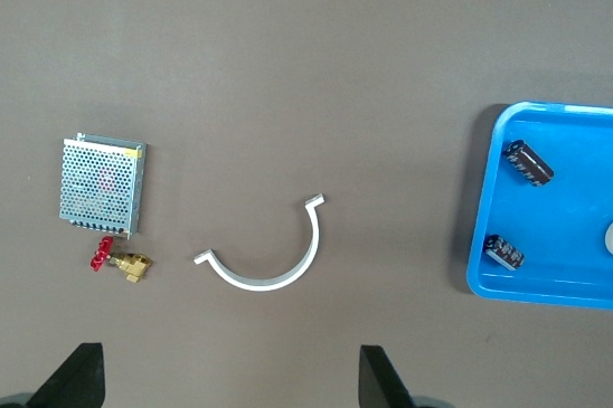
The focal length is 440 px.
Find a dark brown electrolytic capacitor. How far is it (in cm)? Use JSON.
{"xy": [519, 154], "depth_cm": 54.9}
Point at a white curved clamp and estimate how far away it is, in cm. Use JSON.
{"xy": [253, 284], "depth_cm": 61.5}
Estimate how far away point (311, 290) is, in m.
0.630
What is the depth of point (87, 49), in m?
0.575
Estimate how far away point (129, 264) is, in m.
0.612
